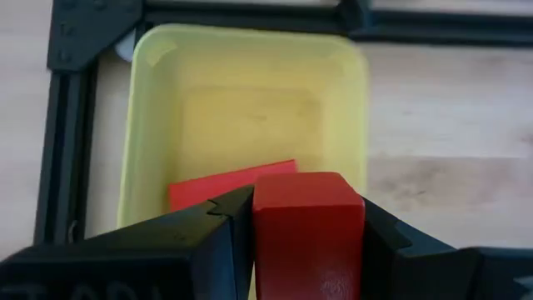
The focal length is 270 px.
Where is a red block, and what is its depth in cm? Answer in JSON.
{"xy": [308, 233], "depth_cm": 7.4}
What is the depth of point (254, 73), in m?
0.199
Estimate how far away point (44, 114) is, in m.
0.200
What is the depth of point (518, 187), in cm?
21.9
